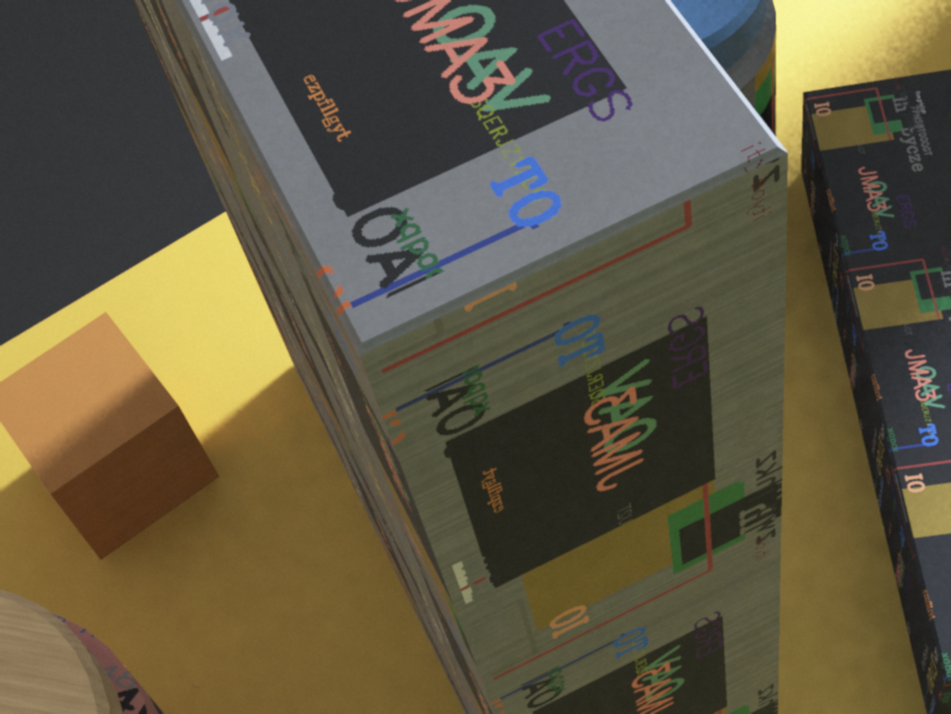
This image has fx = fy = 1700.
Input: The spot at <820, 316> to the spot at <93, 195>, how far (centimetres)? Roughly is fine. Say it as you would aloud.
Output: one hundred forty-two centimetres
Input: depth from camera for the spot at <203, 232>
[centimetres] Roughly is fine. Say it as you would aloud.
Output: fifty-five centimetres
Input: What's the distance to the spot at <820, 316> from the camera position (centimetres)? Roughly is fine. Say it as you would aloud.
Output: fifty centimetres
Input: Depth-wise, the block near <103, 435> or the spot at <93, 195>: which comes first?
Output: the block near <103, 435>
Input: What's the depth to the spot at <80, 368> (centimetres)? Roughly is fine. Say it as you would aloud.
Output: forty-eight centimetres
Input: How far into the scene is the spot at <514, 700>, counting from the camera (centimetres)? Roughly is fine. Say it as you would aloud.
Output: twenty-six centimetres
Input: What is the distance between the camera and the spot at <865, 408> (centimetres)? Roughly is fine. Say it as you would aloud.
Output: forty-six centimetres
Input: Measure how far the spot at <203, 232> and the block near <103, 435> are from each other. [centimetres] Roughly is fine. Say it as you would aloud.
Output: eleven centimetres
